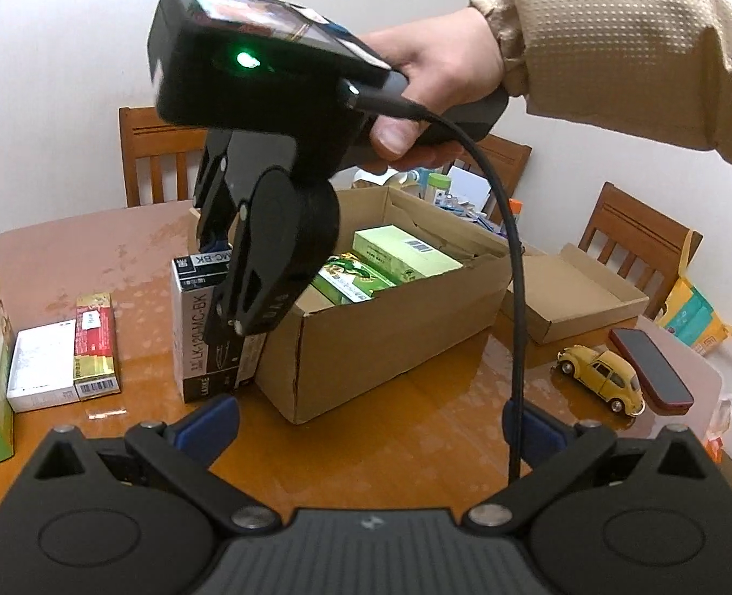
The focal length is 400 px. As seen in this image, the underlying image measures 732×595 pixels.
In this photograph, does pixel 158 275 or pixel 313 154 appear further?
pixel 158 275

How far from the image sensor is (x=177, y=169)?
108.0 cm

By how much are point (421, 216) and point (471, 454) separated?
12.20 inches

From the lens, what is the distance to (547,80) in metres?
0.18

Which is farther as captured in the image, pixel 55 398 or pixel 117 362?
pixel 117 362

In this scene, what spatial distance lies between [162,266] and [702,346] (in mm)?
1326

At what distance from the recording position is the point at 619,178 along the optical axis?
107.4 centimetres

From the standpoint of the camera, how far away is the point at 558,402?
38.0cm

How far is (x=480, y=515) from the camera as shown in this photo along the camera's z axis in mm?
61

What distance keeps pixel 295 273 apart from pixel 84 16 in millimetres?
1172

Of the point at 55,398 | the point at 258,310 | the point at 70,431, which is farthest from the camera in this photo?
the point at 55,398

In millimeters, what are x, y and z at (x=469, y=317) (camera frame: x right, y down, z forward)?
(103, 20, 398)

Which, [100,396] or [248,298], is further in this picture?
[100,396]

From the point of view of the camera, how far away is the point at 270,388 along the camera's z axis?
30.5 cm

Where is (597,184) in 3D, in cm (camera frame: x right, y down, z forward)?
(75.8, -37.7, 115.2)

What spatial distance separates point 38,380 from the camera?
0.823 feet

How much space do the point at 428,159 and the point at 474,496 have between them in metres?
0.23

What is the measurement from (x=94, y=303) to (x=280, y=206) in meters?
0.32

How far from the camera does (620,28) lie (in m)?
0.14

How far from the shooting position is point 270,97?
4.09 inches

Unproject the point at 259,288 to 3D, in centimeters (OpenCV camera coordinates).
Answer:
(-4.6, -0.4, 17.1)

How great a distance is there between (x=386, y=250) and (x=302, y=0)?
1.05 meters

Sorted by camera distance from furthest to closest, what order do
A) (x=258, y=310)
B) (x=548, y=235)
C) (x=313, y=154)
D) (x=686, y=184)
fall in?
1. (x=548, y=235)
2. (x=686, y=184)
3. (x=258, y=310)
4. (x=313, y=154)
